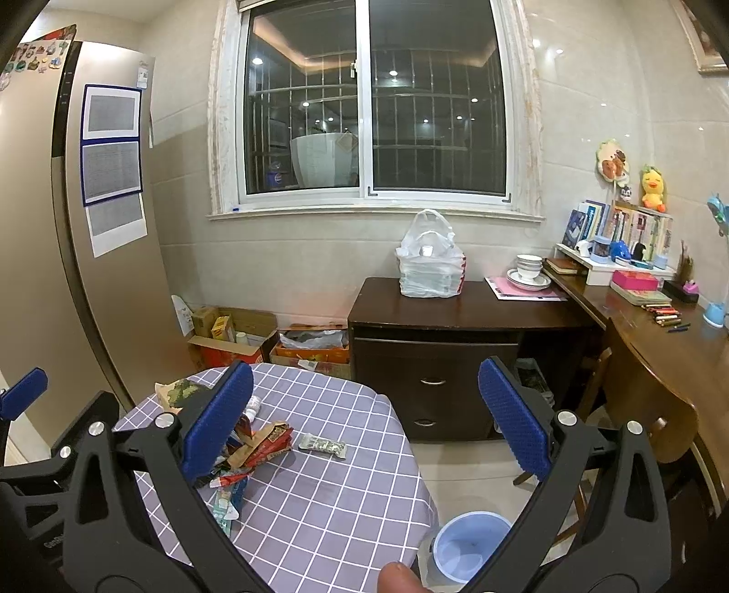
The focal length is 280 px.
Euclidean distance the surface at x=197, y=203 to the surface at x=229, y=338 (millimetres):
776
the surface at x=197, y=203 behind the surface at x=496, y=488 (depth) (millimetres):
500
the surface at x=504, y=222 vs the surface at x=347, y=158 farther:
surface at x=347, y=158
